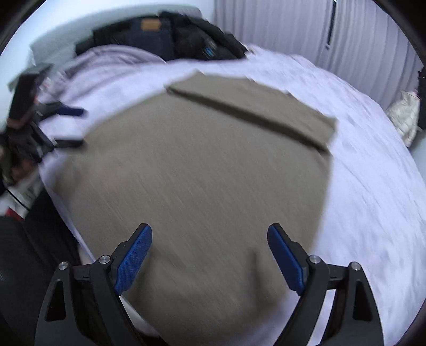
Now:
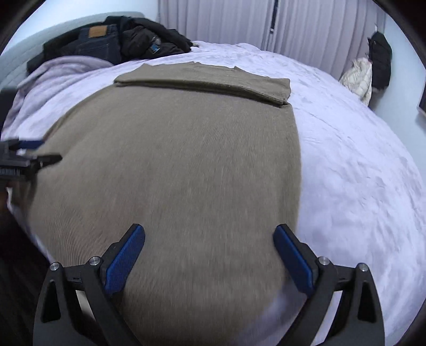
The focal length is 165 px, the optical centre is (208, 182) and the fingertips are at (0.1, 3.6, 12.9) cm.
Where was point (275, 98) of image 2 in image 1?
[318, 141]
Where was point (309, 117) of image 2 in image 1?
[344, 173]
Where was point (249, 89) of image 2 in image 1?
[295, 128]
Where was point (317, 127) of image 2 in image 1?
[348, 187]
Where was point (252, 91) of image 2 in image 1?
[297, 131]
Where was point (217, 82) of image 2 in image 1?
[267, 114]
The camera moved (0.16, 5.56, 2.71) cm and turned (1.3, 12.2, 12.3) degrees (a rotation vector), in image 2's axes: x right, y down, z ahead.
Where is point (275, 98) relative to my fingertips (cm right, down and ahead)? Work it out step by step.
In image 1: (318, 141)
Lens distortion: too large to triangulate
Depth by eye ≈ 23.9 cm
Right of the camera ≈ 11.6 cm
Down from the camera ≈ -14.3 cm
Offset = (right, down, depth) − fingertips = (11.6, -14.3, 23.9) − (0.1, 3.6, 12.9) = (11.5, -17.9, 11.0) cm
If I closed now, would that point be between the fingertips? no
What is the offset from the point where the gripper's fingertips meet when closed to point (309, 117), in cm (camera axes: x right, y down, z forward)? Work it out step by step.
In image 1: (344, 173)
Lens distortion: too large to triangulate
Depth by eye ≈ 22.7 cm
Right of the camera ≈ 17.4 cm
Down from the camera ≈ -11.1 cm
Offset = (right, down, depth) − fingertips = (17.4, -11.1, 22.7) − (0.1, 3.6, 12.9) = (17.3, -14.7, 9.8) cm
If I closed now, would that point be between the fingertips? no
